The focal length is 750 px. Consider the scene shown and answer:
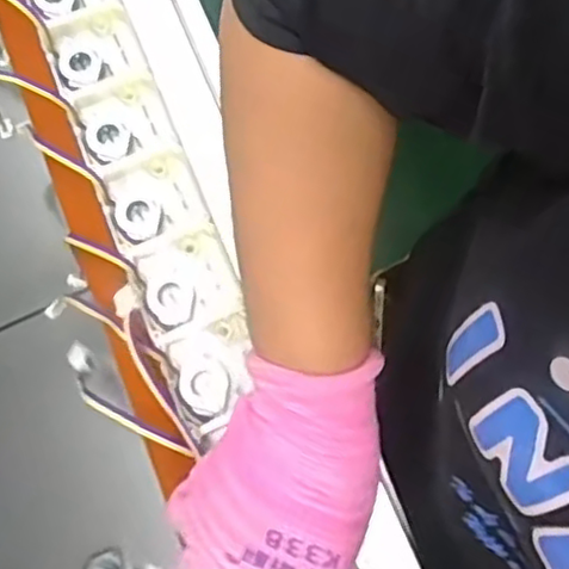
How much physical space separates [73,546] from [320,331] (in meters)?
0.441

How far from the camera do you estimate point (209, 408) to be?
1.332 ft

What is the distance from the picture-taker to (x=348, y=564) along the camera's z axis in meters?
0.337

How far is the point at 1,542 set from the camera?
2.117 ft

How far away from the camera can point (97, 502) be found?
28.17 inches

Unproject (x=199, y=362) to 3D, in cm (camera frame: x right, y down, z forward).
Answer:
(-4.4, 3.9, 41.4)

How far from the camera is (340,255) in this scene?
33.2cm

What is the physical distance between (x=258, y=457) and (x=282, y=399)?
26mm

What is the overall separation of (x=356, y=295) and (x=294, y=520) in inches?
3.72

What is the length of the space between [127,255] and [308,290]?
0.422 feet

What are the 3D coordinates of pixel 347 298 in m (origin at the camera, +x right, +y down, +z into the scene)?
(0.028, 0.005, 0.336)

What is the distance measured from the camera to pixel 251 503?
331 mm

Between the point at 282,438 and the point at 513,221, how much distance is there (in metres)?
0.138

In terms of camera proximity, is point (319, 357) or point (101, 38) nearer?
point (319, 357)

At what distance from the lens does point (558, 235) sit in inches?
9.65

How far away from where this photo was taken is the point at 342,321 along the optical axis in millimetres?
336

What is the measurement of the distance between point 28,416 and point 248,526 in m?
0.438

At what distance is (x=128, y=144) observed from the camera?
1.414 feet

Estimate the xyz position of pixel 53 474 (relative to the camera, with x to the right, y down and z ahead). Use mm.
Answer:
(-198, 158, 703)

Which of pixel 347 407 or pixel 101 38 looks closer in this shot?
pixel 347 407
